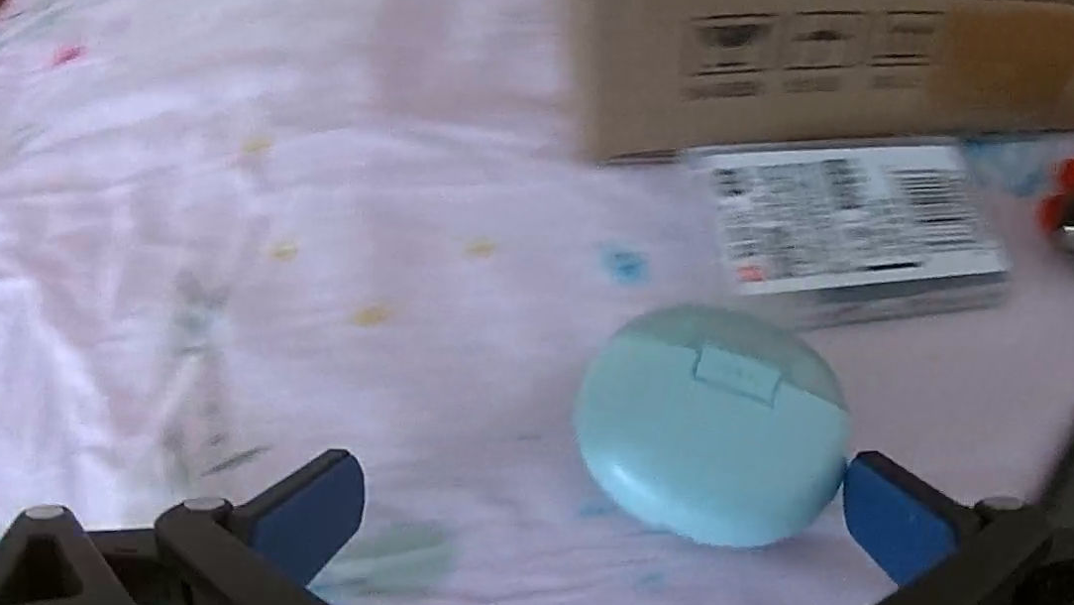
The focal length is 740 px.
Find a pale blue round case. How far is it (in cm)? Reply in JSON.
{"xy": [708, 420], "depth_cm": 13.3}
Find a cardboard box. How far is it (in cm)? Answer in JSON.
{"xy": [1055, 7], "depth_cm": 16.5}
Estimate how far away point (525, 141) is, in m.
0.207
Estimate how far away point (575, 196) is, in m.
0.198
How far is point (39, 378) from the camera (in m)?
0.161
